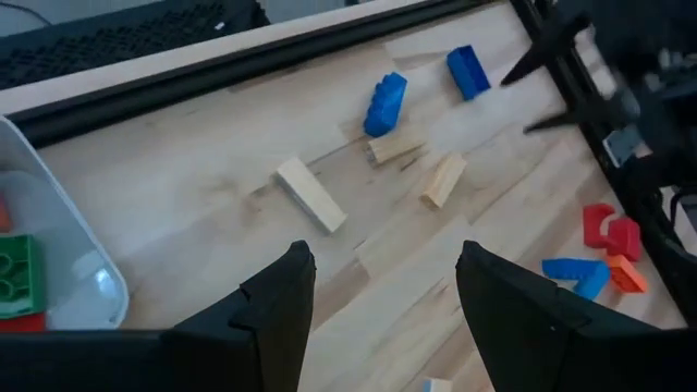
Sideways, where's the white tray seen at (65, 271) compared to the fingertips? Left by 0.202 m.
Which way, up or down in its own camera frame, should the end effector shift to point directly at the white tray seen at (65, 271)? Down.
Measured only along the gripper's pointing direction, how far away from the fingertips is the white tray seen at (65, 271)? 0.106 m.
